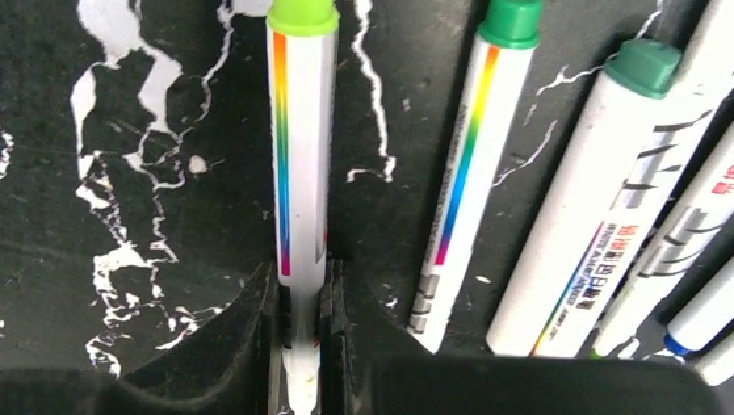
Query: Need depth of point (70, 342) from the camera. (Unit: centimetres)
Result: Maybe 16.8 cm.
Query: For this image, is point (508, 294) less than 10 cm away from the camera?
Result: no
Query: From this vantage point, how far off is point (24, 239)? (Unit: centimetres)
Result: I'd say 13.9 cm.
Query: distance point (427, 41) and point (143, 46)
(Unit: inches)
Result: About 2.1 in apart.
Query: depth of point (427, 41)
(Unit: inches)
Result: It's 4.3 in away.
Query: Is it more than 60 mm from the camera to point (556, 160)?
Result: yes
